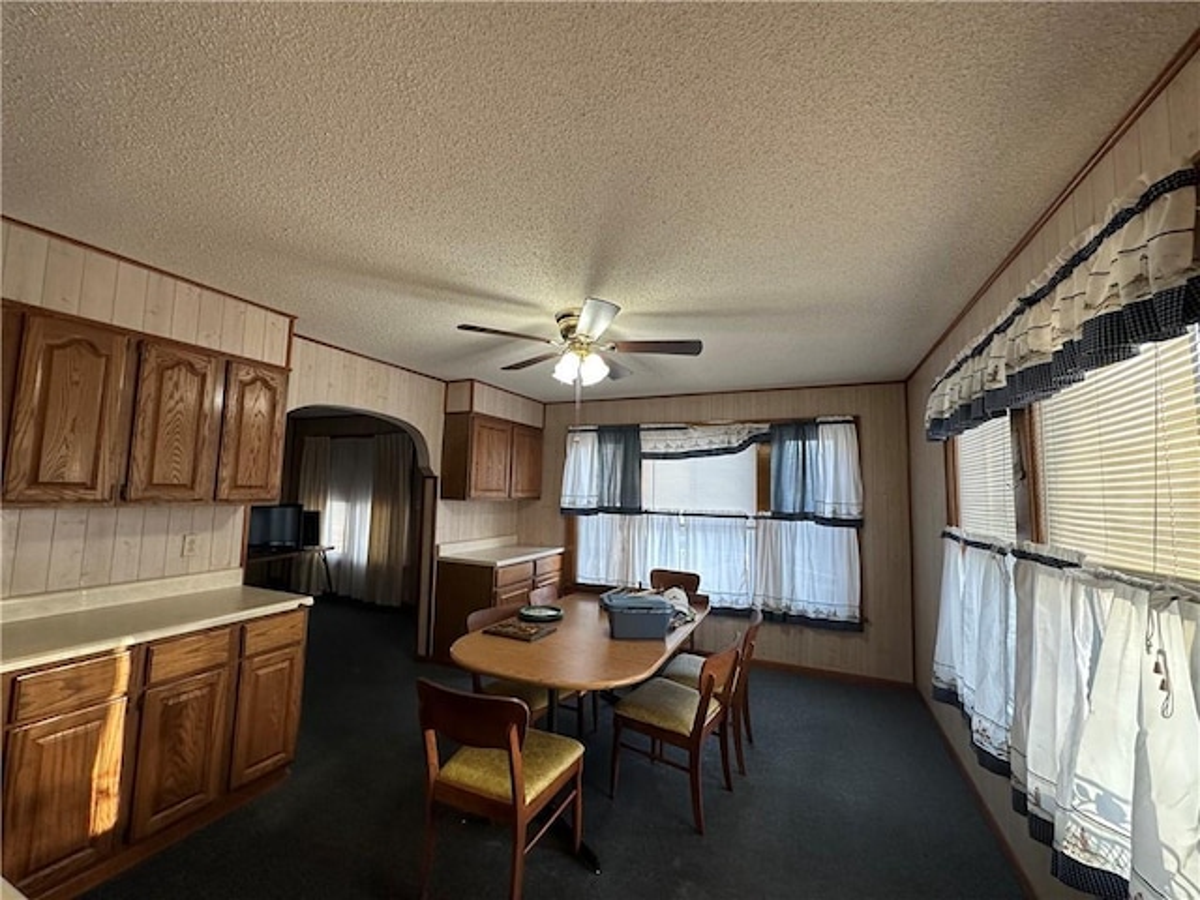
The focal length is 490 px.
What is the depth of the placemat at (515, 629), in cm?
257.5
